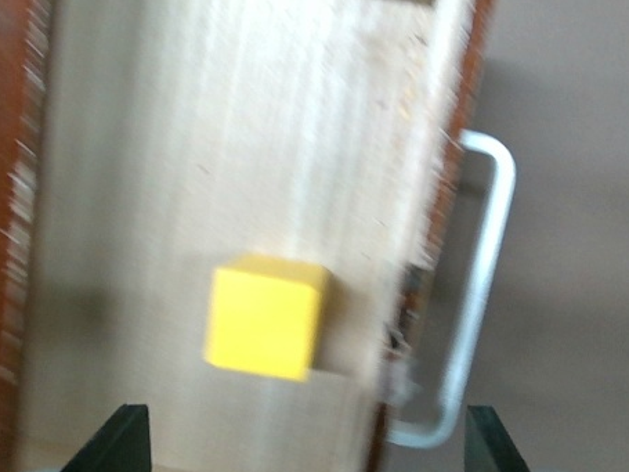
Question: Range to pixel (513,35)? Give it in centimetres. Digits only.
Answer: 36.8

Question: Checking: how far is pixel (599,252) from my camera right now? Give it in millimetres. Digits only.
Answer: 380

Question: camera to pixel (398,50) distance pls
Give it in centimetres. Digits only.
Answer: 27.8

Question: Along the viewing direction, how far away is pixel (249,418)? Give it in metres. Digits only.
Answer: 0.326

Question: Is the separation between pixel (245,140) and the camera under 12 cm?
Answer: no

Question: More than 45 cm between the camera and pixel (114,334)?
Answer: no

